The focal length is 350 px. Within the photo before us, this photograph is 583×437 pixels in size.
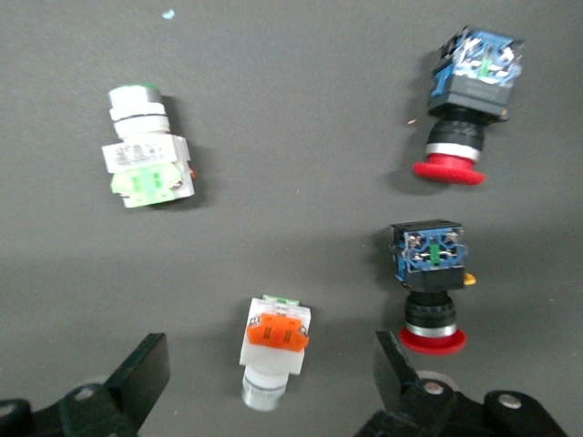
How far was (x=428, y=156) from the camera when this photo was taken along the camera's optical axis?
7.88 inches

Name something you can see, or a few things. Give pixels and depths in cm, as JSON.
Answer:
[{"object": "white orange-faced button", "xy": [275, 341], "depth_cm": 20.3}]

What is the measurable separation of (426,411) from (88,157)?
0.217 metres

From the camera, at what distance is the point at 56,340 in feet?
0.752

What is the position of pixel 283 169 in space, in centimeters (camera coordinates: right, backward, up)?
(-0.6, -21.6, 3.2)

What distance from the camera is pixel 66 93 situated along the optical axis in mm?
204

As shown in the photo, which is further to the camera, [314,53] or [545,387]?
[545,387]

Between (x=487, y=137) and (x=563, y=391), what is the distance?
18.9 cm

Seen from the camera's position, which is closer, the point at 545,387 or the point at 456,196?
the point at 456,196

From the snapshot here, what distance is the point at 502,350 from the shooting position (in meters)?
0.242

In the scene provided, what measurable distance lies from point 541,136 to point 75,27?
0.284 meters

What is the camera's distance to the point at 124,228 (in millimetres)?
218

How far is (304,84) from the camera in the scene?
20.8cm

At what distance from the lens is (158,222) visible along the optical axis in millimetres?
219

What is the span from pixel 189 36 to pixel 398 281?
0.196 meters

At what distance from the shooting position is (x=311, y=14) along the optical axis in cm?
20.1

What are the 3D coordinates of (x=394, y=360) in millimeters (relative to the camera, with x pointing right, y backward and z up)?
(35, -124, -48)
